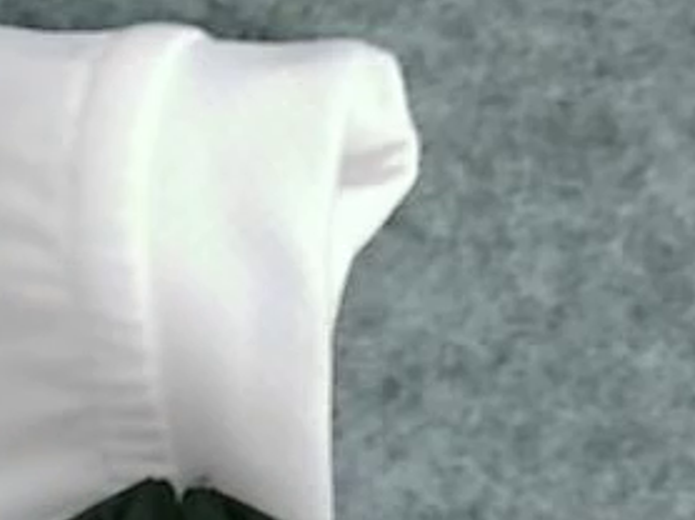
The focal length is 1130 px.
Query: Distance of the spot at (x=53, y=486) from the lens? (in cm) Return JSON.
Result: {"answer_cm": 11.8}
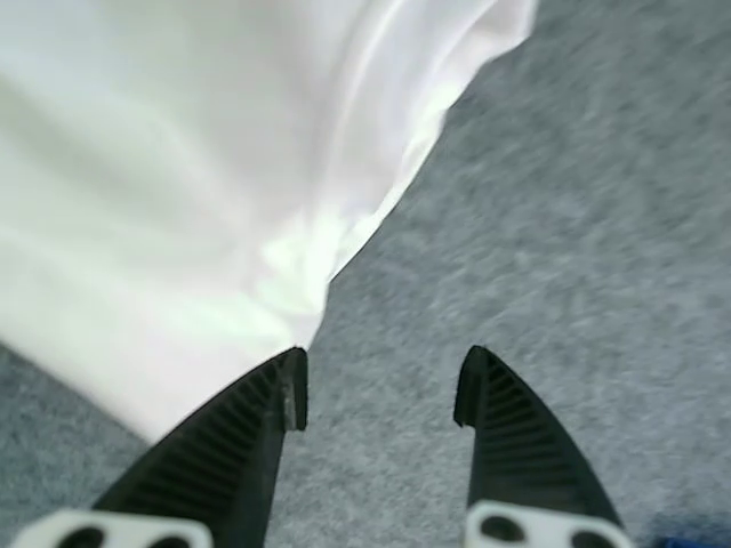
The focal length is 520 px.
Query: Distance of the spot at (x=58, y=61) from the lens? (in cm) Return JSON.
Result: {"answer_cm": 15.9}
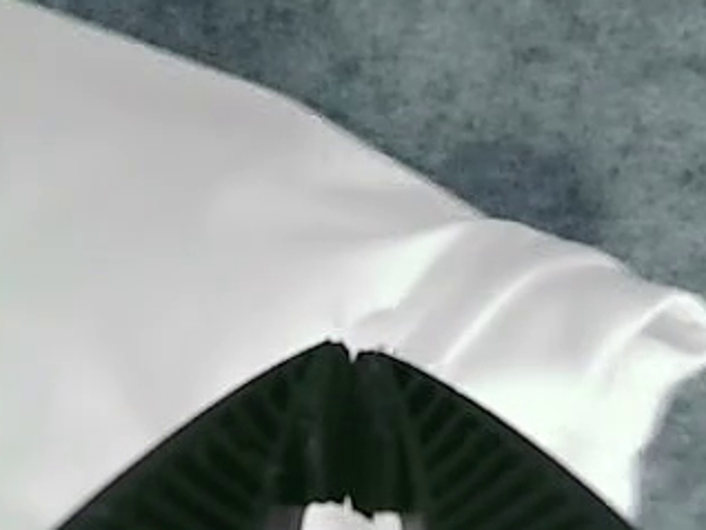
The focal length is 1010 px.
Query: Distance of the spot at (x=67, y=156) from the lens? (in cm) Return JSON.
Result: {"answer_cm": 16.4}
